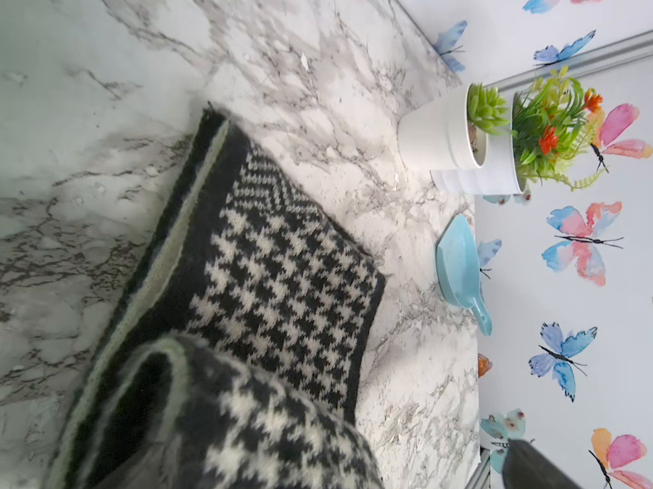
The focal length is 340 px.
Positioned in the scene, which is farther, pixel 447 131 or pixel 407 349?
pixel 407 349

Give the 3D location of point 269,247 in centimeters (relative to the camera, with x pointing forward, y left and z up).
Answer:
(24.1, 4.0, -0.3)

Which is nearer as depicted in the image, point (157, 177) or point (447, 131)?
point (157, 177)

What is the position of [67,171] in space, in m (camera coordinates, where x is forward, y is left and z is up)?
(0.162, 0.122, 0.032)

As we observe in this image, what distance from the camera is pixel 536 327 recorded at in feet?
2.26

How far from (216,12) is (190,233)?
14.3 centimetres

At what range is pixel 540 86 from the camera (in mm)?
446

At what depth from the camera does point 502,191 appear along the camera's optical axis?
47.4 cm

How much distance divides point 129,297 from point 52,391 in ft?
0.16

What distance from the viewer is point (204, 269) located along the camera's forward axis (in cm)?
19.9

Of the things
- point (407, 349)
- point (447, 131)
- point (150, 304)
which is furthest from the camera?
point (407, 349)

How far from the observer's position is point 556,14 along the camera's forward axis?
21.69 inches

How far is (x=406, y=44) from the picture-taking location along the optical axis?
46.7cm

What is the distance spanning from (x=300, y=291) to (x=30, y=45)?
194mm

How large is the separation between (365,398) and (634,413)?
0.58 meters

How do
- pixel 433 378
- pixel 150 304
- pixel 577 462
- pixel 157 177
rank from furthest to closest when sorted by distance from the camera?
1. pixel 577 462
2. pixel 433 378
3. pixel 157 177
4. pixel 150 304

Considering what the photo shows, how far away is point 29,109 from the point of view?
0.500ft

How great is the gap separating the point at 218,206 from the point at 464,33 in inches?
22.00

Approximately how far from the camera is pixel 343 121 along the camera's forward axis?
1.124 ft

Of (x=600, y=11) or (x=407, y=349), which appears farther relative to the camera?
(x=600, y=11)

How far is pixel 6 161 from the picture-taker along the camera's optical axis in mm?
145

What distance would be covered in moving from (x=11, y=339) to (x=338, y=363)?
0.22 meters

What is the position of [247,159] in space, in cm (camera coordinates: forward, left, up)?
(23.2, 5.3, 5.3)
